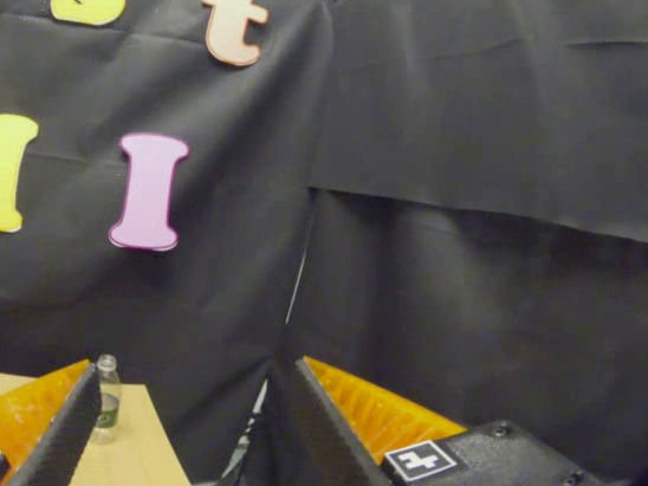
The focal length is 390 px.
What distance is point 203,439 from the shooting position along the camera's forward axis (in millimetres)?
1019

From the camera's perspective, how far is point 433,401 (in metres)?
0.65

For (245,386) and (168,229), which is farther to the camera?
(245,386)

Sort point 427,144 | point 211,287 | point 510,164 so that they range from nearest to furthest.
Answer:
point 510,164 → point 427,144 → point 211,287

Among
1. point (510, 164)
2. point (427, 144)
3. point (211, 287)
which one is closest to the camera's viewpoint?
point (510, 164)

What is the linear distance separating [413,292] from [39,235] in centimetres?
78.5

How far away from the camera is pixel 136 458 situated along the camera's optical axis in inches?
20.37

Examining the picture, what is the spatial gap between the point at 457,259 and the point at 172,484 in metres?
0.65

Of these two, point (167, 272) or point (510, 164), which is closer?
point (510, 164)

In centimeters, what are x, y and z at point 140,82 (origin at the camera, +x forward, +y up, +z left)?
(72.1, 42.1, 39.3)

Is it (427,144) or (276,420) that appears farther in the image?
(276,420)

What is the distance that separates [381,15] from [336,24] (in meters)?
0.20

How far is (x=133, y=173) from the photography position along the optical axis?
739mm

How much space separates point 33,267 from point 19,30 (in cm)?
65.0

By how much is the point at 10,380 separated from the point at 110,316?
0.985ft

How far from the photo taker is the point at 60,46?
600mm

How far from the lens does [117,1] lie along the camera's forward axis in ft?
2.16

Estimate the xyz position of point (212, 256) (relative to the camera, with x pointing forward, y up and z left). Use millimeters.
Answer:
(904, -37, 271)

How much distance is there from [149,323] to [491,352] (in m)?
0.75

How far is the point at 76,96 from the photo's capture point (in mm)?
651

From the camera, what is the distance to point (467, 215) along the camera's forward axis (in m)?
0.67

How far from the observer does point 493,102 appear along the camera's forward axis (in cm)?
62.2

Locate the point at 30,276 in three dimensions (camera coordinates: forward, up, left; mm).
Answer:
(639, -95, 617)
